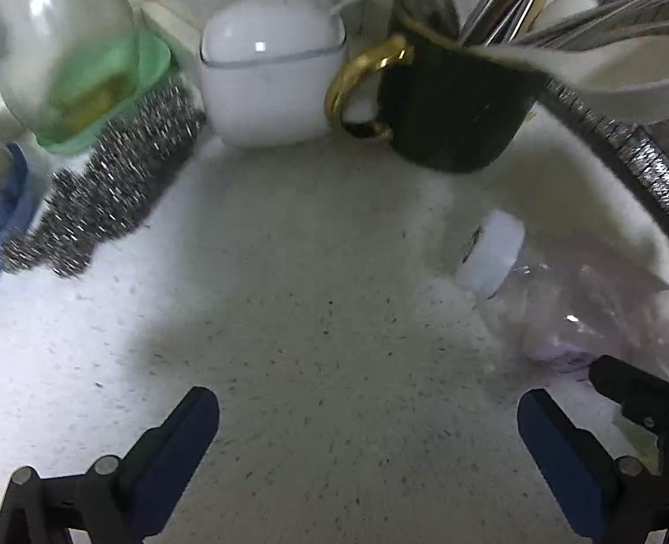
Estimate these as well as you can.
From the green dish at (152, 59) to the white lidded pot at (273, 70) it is 11 centimeters.
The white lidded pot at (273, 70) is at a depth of 14 centimeters.
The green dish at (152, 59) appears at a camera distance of 18 centimeters.
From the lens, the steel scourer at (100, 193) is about 15 centimeters away.
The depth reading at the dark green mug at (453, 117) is 15 centimeters.
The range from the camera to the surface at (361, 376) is 14 centimeters.
